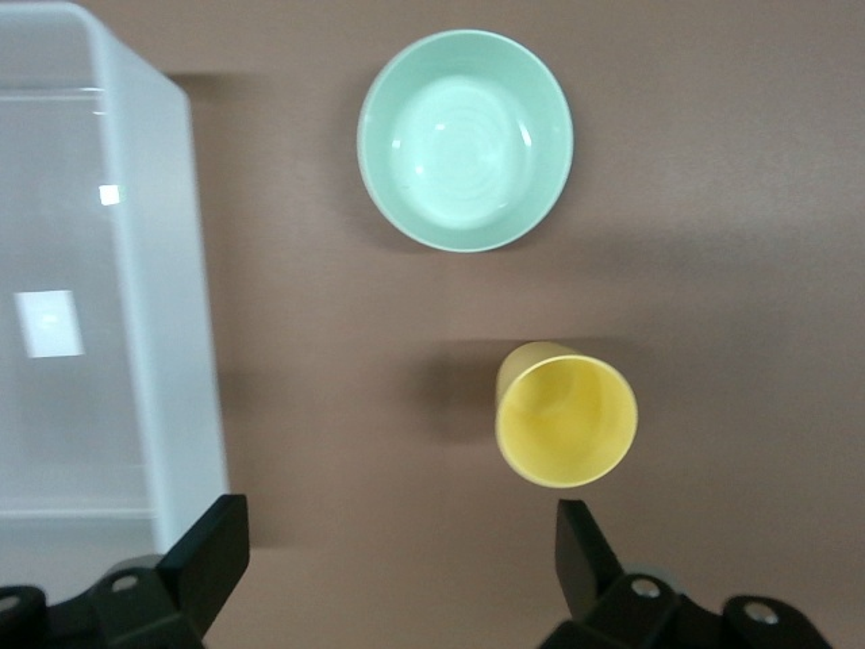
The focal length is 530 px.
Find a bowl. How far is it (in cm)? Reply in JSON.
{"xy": [466, 127], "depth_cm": 33.5}
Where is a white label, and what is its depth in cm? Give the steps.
Location: (46, 311)
Edges: (42, 292), (55, 355)
Span in pixels = √((55 - 42)² + (355 - 292)²) = 64 px
Real span ≈ 4.5 cm
Depth = focal length × real span / span in pixels = 530 × 4.5 / 64 = 37.3 cm
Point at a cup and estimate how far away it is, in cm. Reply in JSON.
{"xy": [565, 406], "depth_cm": 36.8}
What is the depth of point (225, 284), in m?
0.35
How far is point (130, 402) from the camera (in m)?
0.37
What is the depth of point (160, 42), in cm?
32.5
